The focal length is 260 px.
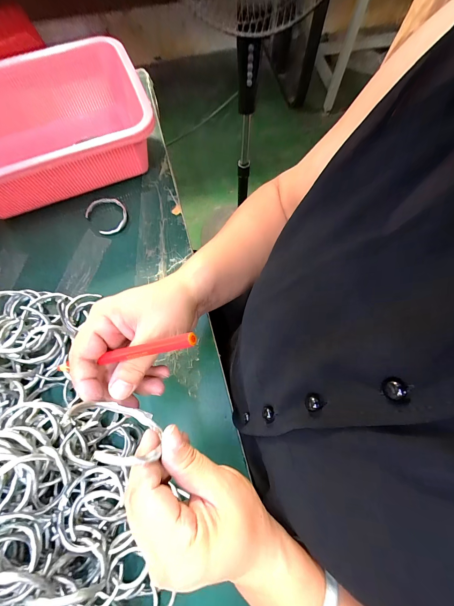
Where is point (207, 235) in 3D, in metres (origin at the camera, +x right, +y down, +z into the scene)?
(-0.111, -0.365, 1.494)

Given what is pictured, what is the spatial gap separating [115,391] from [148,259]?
239mm

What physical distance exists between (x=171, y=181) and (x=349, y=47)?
2.07 m

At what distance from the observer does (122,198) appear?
424mm

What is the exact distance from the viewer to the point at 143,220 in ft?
1.34

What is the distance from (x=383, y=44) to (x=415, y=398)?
2.78 meters

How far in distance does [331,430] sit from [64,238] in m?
0.44

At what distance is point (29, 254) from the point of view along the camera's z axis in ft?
1.28

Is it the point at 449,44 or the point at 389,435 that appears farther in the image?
the point at 449,44

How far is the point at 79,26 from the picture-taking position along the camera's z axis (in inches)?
56.62

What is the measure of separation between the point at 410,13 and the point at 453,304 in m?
1.39

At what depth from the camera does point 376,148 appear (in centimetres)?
16.8

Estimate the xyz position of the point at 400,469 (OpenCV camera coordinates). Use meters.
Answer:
(0.084, 0.081, 0.117)

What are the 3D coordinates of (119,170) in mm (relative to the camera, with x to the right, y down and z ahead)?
(-160, -194, 411)

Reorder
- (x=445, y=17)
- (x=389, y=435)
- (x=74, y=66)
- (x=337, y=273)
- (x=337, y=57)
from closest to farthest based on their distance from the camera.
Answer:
(x=389, y=435) → (x=337, y=273) → (x=74, y=66) → (x=445, y=17) → (x=337, y=57)

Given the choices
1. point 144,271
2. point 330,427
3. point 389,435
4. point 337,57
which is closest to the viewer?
point 389,435

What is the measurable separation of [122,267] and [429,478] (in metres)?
0.39

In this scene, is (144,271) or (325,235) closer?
(325,235)

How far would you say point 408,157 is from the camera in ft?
0.50

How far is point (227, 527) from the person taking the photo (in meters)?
0.13

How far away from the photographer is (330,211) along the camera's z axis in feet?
0.61

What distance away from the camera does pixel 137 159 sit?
15.94 inches

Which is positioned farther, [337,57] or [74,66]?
[337,57]
